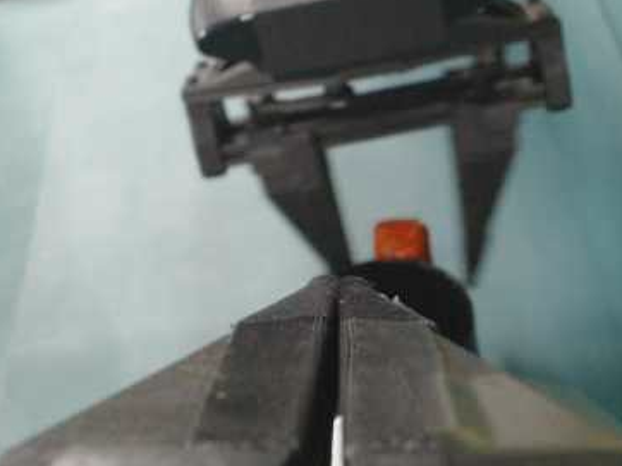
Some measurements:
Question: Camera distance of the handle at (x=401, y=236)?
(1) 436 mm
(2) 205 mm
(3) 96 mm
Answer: 1

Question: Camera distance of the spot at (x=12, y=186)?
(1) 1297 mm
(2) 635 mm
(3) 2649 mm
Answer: 2

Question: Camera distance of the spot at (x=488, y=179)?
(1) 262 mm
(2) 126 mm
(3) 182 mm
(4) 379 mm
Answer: 4

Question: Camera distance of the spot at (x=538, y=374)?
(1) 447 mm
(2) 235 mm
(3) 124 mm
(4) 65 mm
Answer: 1

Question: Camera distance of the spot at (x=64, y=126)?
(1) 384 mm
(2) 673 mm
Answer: 2

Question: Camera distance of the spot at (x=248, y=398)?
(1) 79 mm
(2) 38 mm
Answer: 1

